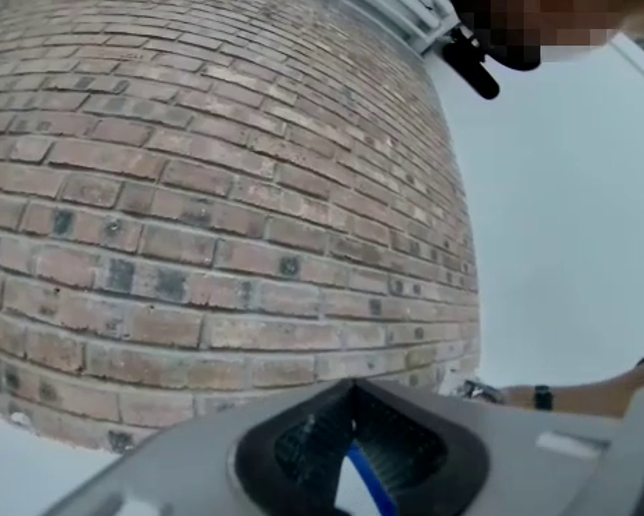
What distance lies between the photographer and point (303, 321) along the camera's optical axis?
0.337 meters

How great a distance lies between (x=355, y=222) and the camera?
445mm

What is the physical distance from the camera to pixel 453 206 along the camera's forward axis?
28.28 inches

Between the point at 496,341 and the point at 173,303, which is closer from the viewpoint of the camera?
the point at 173,303

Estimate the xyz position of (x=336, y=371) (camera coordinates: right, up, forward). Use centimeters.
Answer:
(2.4, -20.5, 34.2)

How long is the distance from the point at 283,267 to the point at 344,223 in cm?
16.4

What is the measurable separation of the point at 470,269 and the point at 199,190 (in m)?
0.865

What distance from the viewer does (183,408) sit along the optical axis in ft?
0.718

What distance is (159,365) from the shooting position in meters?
0.222

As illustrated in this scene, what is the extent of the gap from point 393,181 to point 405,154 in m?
0.165

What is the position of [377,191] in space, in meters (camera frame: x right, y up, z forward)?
(0.138, 0.169, 0.504)

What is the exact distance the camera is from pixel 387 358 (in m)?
0.403

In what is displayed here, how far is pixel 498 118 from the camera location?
0.711 metres

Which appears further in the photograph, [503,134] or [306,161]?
[503,134]

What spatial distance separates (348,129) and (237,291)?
0.485 metres

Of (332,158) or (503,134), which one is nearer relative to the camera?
(332,158)

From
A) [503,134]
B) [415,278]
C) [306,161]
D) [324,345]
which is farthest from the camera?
[503,134]

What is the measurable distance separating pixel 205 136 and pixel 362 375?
53.4 centimetres

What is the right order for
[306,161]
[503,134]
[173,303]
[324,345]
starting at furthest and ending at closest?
[503,134] → [306,161] → [324,345] → [173,303]

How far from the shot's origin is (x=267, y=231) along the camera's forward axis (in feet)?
1.131

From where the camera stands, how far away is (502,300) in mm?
607

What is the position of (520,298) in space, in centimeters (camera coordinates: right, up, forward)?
(71.3, -13.2, 55.3)

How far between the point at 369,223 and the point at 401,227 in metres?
0.111
